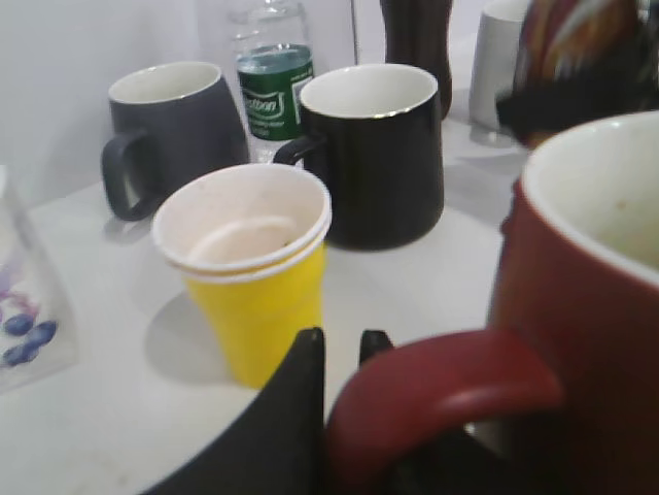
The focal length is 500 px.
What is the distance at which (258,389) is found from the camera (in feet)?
0.670

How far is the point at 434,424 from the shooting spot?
0.066m

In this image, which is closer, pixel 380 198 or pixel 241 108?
pixel 380 198

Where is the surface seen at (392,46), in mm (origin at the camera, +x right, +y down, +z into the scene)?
(41, -118, 327)

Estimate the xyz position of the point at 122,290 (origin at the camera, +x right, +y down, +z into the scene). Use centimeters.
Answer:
(-10.8, 3.1, 26.5)

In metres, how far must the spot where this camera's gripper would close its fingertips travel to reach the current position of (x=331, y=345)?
0.094

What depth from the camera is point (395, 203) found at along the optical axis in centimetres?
24.1

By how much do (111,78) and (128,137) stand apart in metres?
0.102

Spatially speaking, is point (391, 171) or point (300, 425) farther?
point (391, 171)

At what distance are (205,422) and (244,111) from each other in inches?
7.86

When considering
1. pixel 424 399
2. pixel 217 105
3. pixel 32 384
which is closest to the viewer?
pixel 424 399

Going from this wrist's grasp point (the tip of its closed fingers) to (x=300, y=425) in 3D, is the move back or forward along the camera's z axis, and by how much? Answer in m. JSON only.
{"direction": "back", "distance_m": 0.042}

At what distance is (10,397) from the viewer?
0.221 meters

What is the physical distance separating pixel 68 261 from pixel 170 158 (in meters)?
0.084

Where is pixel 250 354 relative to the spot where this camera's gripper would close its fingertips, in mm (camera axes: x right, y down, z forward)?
(-32, 11, 70)

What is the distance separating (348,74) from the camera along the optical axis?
26.4 cm

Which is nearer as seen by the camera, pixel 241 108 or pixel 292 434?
pixel 292 434

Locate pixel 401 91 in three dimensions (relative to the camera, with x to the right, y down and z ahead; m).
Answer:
(0.036, -0.071, 0.258)

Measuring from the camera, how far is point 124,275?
27.5 cm

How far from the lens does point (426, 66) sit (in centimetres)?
32.9

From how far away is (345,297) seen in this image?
23.3 cm

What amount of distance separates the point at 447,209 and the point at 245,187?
12.3 cm

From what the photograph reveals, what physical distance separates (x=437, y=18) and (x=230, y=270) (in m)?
0.234

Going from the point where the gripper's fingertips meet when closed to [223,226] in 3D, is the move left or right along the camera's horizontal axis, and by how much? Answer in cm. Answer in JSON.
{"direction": "left", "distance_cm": 4.5}

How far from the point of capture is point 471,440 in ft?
0.244

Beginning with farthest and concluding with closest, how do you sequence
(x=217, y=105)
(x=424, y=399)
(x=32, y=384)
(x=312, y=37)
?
(x=312, y=37) → (x=217, y=105) → (x=32, y=384) → (x=424, y=399)
